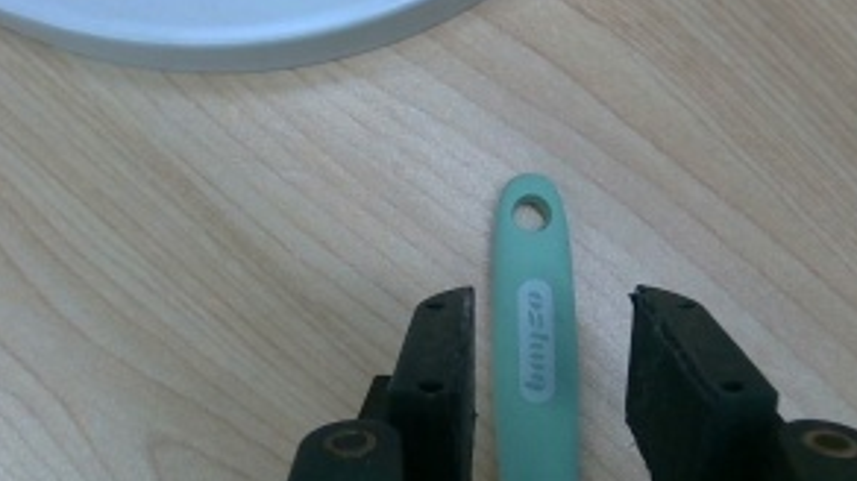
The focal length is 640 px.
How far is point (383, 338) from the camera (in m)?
0.135
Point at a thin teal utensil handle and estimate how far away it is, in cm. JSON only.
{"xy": [535, 291], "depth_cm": 13.1}
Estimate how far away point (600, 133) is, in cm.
14.0
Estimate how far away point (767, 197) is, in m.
0.141
